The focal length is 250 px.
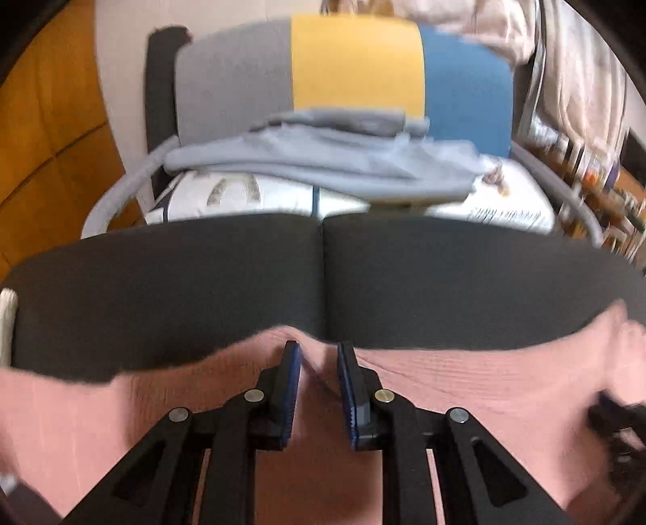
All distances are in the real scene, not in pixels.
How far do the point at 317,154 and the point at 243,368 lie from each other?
18.63 inches

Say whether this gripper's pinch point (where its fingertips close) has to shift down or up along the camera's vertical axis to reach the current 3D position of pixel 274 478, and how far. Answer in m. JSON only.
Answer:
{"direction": "down", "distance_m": 0.051}

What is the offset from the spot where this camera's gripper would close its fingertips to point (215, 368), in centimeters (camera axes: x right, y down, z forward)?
(-5.2, 1.0, -1.6)

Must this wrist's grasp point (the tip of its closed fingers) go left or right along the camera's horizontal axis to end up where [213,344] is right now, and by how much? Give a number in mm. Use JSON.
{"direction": "left", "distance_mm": 68}

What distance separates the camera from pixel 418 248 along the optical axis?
20.5 centimetres

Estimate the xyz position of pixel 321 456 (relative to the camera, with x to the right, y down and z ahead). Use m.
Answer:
(0.002, 0.076, 0.089)

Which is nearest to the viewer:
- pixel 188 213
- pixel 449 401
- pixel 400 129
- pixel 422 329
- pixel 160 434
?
pixel 160 434

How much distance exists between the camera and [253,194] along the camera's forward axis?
1.493 ft

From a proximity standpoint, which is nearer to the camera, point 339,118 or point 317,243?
point 317,243

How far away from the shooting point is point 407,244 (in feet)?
0.684

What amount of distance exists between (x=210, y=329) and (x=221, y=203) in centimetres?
36.6

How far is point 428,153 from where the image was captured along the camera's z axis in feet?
1.659

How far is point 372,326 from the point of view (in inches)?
6.26

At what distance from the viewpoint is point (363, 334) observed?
15.5 centimetres

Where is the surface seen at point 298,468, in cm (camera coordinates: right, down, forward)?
(-0.8, 8.2, 8.6)

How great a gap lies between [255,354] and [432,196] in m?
0.480

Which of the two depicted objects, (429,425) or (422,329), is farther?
(422,329)

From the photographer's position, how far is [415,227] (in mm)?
223

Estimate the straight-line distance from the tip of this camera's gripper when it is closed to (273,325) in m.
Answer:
0.041

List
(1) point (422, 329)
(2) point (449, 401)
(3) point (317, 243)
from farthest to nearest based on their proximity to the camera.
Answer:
(3) point (317, 243)
(1) point (422, 329)
(2) point (449, 401)

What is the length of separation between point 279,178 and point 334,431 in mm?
475

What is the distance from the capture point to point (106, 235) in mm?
242

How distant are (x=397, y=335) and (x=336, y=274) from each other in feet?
0.217

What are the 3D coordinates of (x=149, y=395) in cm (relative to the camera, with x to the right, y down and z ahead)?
(-9.4, 6.3, 10.4)

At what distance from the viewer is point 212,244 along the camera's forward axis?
213 mm

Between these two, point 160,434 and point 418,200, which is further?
point 418,200

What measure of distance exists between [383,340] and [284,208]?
365mm
